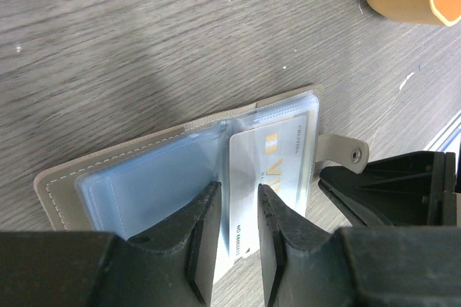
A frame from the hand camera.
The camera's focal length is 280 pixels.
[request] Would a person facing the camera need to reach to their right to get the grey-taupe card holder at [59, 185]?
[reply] Yes
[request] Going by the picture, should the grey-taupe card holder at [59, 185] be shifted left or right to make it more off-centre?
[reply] Left
